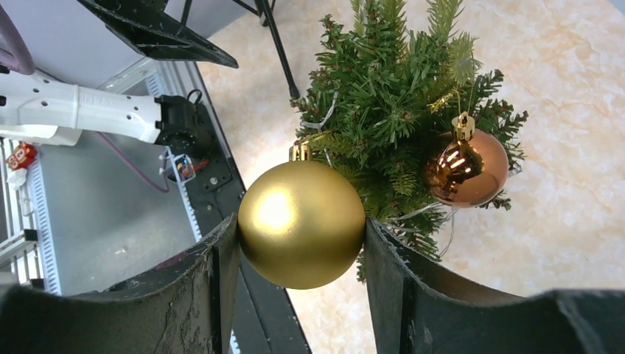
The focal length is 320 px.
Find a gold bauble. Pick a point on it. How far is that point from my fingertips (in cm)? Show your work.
Where the fingertips would meet: at (304, 223), depth: about 14.9 cm
Gold bauble: at (300, 210), depth: about 12.3 cm
Ahead = object depth - fingertip depth = 12.3 - 14.9 = -2.6 cm
Right of the fingertips: about -0.1 cm
Down from the fingertips: about -0.8 cm
Straight-line distance = sqrt(ahead^2 + right^2 + down^2) = sqrt((-2.6)^2 + (-0.1)^2 + (-0.8)^2) = 2.7 cm
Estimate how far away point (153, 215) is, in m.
0.663
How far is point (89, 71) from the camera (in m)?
0.750
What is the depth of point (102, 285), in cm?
65.7
